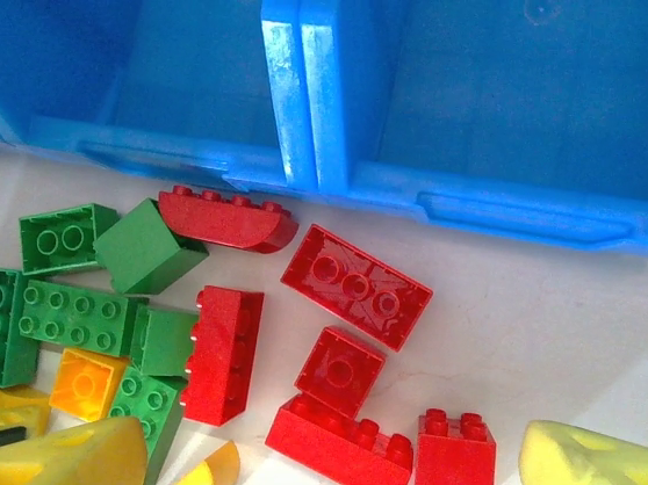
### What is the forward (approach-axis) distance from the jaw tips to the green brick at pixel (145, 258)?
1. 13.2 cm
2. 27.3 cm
1

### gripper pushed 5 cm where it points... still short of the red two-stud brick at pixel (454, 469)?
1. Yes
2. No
1

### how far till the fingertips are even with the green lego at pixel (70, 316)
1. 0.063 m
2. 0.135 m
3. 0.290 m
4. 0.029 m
2

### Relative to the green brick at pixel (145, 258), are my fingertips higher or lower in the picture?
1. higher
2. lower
2

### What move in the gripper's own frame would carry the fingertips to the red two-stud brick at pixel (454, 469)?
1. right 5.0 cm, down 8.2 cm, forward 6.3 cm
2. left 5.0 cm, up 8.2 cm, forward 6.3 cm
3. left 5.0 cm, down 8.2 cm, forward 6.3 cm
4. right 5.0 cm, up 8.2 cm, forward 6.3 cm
1

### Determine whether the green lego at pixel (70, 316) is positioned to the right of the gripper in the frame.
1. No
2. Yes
1

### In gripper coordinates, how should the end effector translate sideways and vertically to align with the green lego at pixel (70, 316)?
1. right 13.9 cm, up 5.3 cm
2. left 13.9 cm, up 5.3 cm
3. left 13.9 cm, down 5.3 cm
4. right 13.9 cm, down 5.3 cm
3

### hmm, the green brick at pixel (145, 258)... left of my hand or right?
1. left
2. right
1

